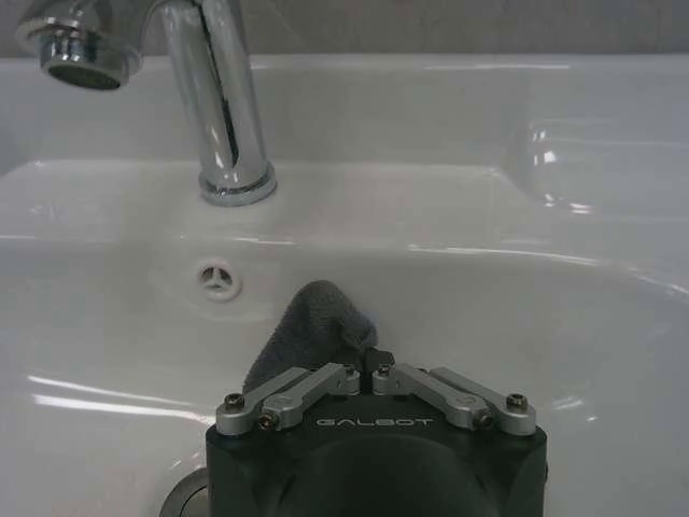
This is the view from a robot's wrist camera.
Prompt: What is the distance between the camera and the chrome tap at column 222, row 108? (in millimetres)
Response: 250

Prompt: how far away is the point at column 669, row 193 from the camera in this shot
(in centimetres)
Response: 25

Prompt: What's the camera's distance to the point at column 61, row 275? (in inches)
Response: 10

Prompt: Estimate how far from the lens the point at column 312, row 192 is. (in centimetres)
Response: 27

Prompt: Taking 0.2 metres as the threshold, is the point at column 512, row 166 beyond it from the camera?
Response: yes

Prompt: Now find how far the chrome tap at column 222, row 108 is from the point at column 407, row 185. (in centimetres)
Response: 13

